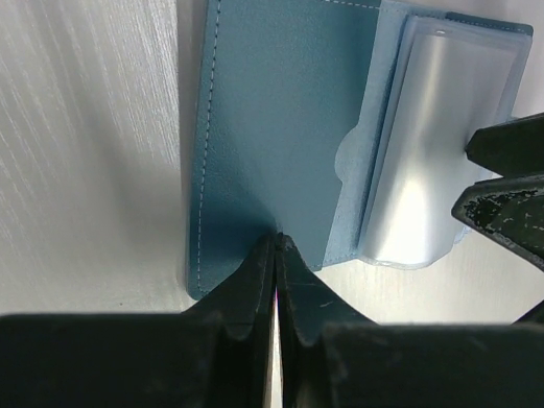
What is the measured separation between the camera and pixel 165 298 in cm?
13.8

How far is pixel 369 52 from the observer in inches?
5.41

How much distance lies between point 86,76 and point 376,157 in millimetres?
107

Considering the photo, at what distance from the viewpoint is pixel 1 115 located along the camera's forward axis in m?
0.094

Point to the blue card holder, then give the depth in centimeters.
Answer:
(278, 129), 13.2 centimeters

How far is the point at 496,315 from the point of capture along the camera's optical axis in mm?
293

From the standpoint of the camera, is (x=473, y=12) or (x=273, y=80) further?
(x=473, y=12)

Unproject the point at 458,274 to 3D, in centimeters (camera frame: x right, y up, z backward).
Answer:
(11.0, -4.2, -23.9)

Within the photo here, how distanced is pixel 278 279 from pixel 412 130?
8.3 cm

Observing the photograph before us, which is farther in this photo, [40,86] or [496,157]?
[496,157]

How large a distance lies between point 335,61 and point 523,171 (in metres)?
0.089

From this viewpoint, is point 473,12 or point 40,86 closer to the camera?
point 40,86

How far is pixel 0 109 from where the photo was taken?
0.093 m

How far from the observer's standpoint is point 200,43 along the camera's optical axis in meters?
0.110

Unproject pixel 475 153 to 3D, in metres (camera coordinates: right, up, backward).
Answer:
(0.082, 0.020, -0.163)

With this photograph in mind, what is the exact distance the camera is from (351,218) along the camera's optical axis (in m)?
0.168

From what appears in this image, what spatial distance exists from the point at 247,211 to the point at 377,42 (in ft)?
0.239

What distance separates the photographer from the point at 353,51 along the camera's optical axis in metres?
0.134
